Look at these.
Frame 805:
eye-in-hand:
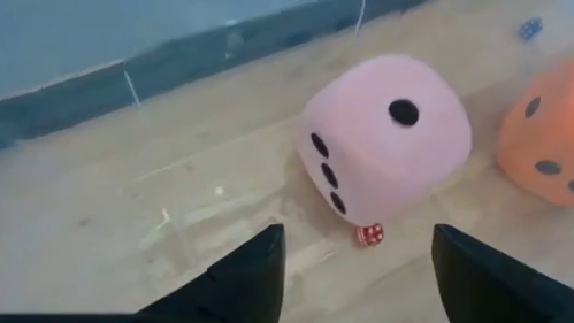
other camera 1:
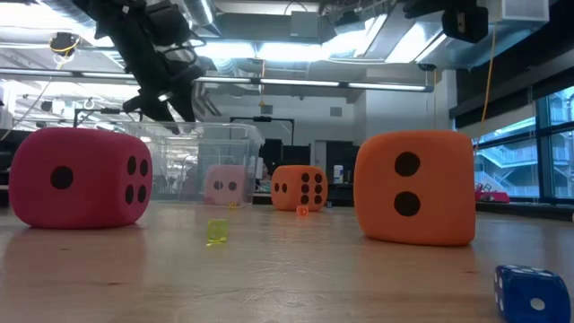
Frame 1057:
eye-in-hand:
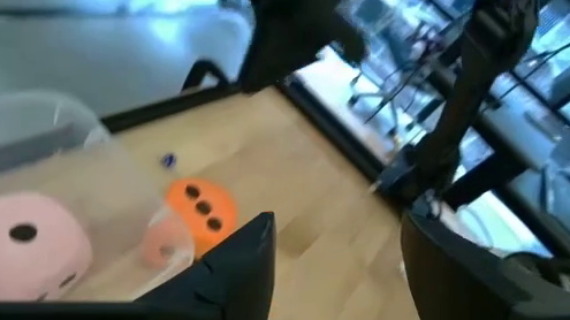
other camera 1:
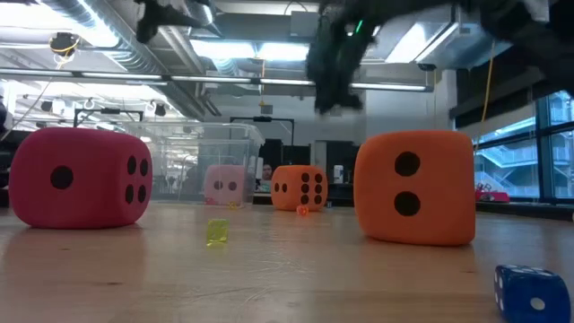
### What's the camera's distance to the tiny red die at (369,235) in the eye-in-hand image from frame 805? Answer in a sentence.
The camera is 25 centimeters from the tiny red die at (369,235) in the eye-in-hand image from frame 805.

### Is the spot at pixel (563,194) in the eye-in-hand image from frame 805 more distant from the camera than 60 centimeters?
nope

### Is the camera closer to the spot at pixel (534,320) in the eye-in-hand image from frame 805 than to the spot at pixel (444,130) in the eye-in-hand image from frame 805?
yep

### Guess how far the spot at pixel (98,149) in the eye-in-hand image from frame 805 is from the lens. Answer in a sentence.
The depth is 26 centimeters.

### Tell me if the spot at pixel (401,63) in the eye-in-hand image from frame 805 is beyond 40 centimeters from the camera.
nope

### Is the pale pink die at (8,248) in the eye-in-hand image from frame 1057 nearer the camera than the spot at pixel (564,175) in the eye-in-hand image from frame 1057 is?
yep

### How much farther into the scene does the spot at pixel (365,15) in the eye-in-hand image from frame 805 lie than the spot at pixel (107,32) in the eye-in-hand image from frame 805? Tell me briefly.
Something like 5 centimeters.

